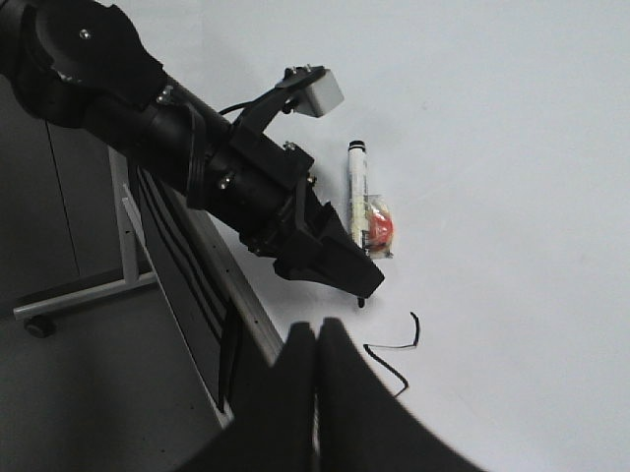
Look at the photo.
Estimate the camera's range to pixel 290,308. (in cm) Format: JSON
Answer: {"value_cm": 39.2}
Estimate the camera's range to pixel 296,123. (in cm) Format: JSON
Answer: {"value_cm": 46.2}
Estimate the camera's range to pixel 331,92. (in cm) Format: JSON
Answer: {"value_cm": 31.0}
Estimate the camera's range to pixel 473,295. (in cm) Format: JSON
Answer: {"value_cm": 32.5}
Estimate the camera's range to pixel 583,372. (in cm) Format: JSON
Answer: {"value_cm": 28.0}
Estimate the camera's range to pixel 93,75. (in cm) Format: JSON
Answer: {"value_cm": 24.5}
